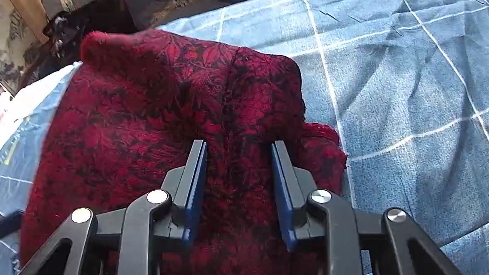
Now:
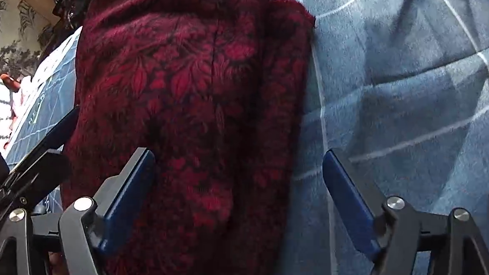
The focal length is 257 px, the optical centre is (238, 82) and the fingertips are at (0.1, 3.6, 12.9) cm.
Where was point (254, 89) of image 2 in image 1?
[287, 266]
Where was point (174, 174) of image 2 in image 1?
out of view
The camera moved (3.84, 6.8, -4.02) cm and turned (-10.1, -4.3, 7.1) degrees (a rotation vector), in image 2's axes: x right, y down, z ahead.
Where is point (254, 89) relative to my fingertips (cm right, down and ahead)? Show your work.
In image 1: (287, 266)
Lens distortion: too large to triangulate
Depth by eye ≈ 15.3 cm
Right of the camera = (x - centre x) × depth / focal length = (254 - 238) × 15.3 / 257 = 1.0 cm
Down from the camera = (y - centre y) × depth / focal length = (89 - 82) × 15.3 / 257 = 0.4 cm
From the fingertips = (right, down, depth) - fingertips = (1.0, 0.4, 15.3) - (0.1, 3.6, 12.9) = (0.9, -3.2, 2.4) cm
Is that point where the fingertips would close? no
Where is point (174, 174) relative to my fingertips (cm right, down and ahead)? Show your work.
In image 1: out of view, so can't triangulate
Depth by eye ≈ 12.7 cm
Right of the camera ≈ -3.4 cm
Down from the camera ≈ 4.9 cm
From the fingertips = (right, down, depth) - fingertips = (-3.4, 4.9, 12.7) - (0.1, 3.6, 12.9) = (-3.5, 1.3, -0.2) cm
Is that point where the fingertips would close? maybe
